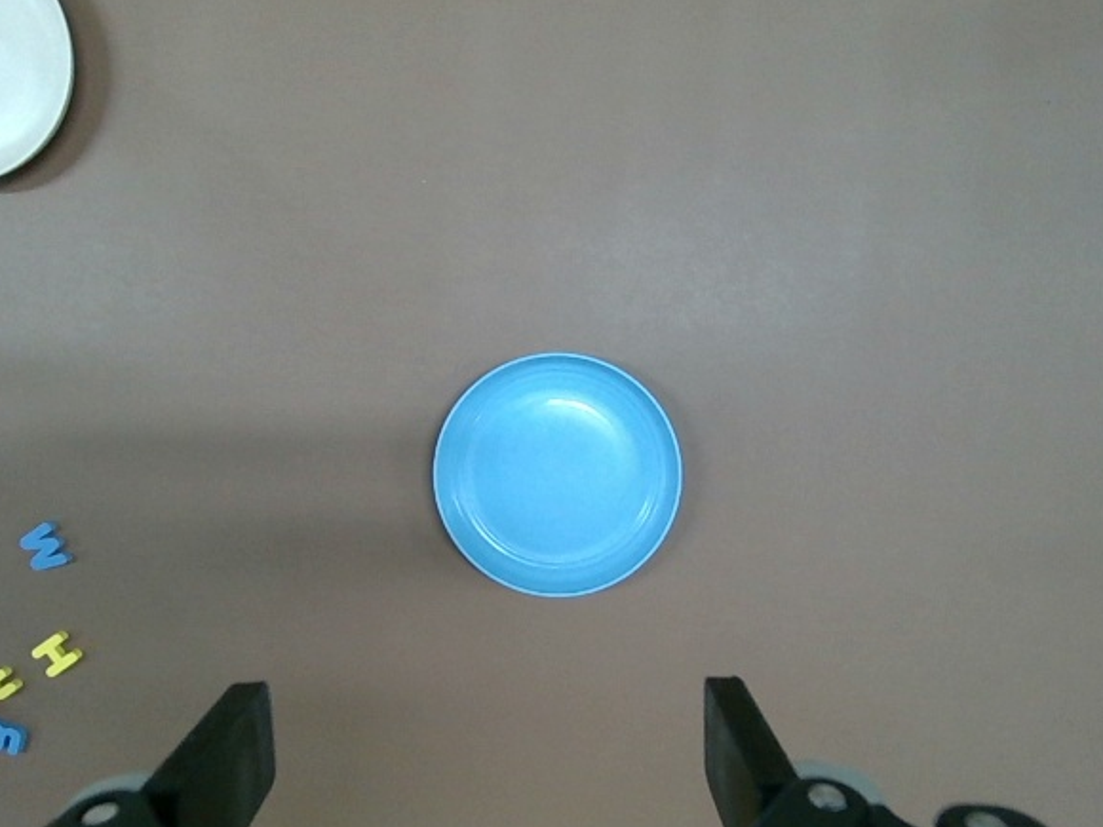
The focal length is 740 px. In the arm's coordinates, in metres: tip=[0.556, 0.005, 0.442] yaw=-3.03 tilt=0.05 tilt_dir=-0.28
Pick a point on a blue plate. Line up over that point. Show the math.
Blue plate: at (558, 464)
Going straight down, the gripper lands at: (547, 443)
Offset right in the image ≈ 0.008 m
Offset up in the image ≈ -0.017 m
Image right, in the arm's axes = (cos(yaw), sin(yaw)) = (cos(-3.03), sin(-3.03)) = (-0.994, -0.111)
Image up, in the arm's axes = (-sin(yaw), cos(yaw)) = (0.111, -0.994)
Move = offset right × image right + offset up × image up = 0.008 × (-0.994, -0.111) + (-0.017) × (0.111, -0.994) = (-0.010, 0.016) m
Goal = tip + move = (0.556, 0.005) + (-0.010, 0.016) = (0.546, 0.021) m
Length of the move = √((-0.010)² + 0.016²) = 0.019 m
Lined up before moving (within 0.02 m)? 0.019 < 0.02, so yes
